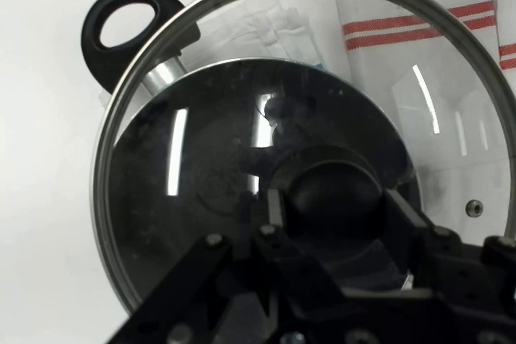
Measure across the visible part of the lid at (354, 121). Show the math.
Real size ≈ 24.8 cm
Opposite edges: (94, 168), (512, 94)
Size in the image = sqrt((512 - 94)^2 + (168 - 94)^2) = 424 px
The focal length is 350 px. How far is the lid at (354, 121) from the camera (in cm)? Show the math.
Distance from the camera = focal length * real size / size in the image = 350 * 24.8 / 424 = 20.5 cm
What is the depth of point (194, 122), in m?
0.206
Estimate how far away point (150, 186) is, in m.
0.208
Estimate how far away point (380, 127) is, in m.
0.211
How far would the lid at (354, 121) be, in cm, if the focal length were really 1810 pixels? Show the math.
Distance from the camera = focal length * real size / size in the image = 1810 * 24.8 / 424 = 105.9 cm
